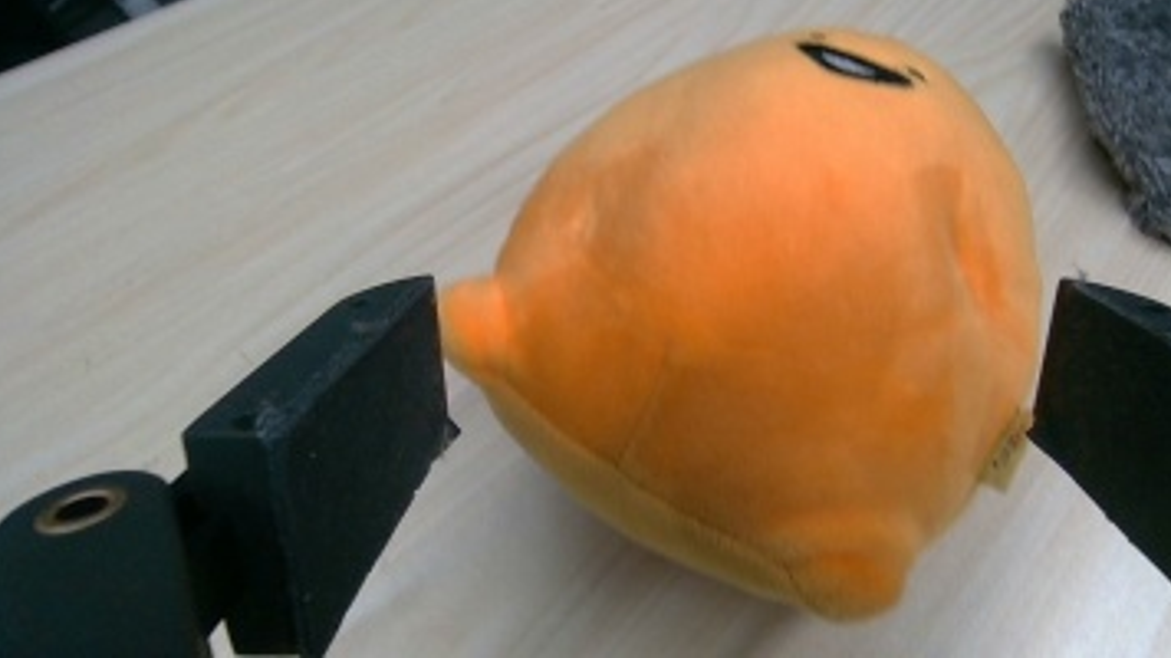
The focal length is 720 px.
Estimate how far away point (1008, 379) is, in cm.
14.0
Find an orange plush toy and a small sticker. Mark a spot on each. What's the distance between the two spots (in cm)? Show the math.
Orange plush toy: pixel (741, 337), depth ≈ 12.3 cm
Small sticker: pixel (998, 468), depth ≈ 14.1 cm
Gap across the image ≈ 5.9 cm
Depth gap = 14.1 − 12.3 = 1.8 cm
Distance = √(gap across the image² + depth gap²) = √(5.9² + 1.8²) = 6.2 cm
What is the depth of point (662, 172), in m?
0.138
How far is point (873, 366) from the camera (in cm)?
12.6
